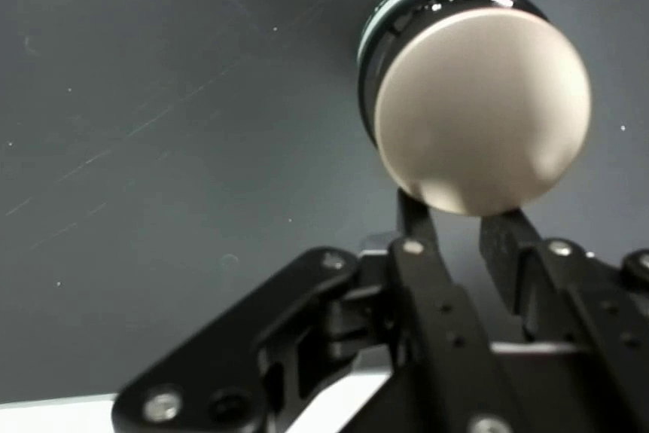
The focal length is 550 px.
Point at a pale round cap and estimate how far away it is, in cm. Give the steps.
Location: (483, 106)
Endpoints: (377, 145), (588, 78)
Size in the image = sqrt((588 - 377)^2 + (145 - 78)^2) = 221 px
True size ≈ 5.7 cm
Depth = focal length * true size / size in the image = 550 * 5.7 / 221 = 14.2 cm
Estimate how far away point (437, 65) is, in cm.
13.9
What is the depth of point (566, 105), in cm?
14.2
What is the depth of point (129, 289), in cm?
29.6
